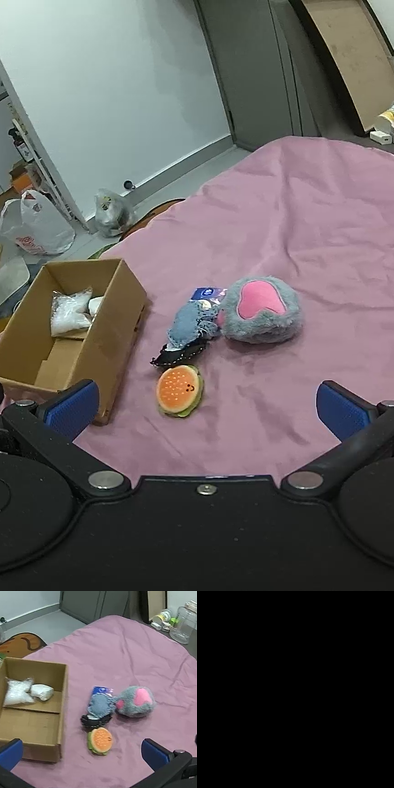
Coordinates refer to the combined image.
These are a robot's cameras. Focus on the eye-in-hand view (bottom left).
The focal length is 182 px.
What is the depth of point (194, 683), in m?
0.54
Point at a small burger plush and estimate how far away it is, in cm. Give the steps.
Position in the image: (100, 741)
Edges: (99, 727), (99, 755)
Size in pixels = 755 - 727 = 28 px
True size ≈ 5.8 cm
Distance = focal length · true size / size in pixels = 182 · 5.8 / 28 = 37.7 cm
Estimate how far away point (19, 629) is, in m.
1.36
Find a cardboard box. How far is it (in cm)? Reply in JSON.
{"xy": [26, 729], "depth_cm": 37.1}
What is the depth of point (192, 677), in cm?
55.3
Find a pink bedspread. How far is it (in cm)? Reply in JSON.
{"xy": [157, 670], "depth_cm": 54.6}
